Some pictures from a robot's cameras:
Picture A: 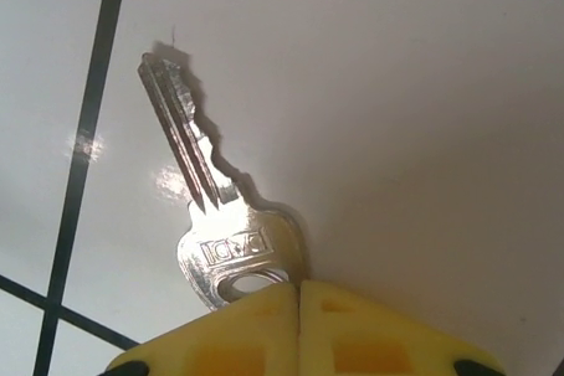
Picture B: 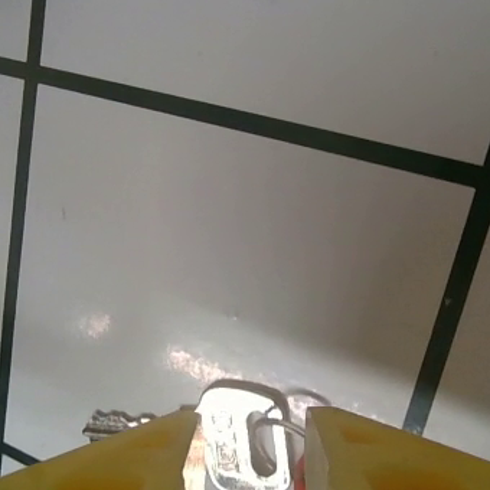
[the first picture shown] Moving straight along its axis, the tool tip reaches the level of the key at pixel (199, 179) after 12 mm.
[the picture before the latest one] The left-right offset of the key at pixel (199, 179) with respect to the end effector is 19 mm left.
